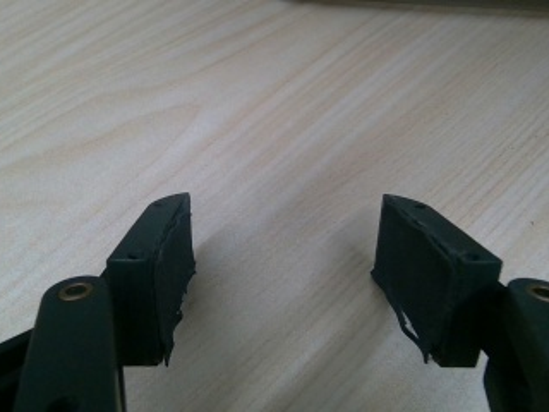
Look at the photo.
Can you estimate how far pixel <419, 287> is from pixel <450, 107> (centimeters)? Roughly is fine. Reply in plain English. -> Around 9 centimeters, point to point.
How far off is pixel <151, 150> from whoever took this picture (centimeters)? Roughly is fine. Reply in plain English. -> Looks like 13 centimeters.
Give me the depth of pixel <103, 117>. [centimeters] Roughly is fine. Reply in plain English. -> Roughly 13 centimeters.
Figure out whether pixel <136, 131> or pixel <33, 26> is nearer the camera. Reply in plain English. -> Pixel <136, 131> is closer to the camera.
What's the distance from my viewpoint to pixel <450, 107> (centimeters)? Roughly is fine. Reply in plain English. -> It's about 14 centimeters away.
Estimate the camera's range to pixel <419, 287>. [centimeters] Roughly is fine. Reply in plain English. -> The depth is 8 centimeters.
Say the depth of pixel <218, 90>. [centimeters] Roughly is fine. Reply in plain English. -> Depth: 14 centimeters.
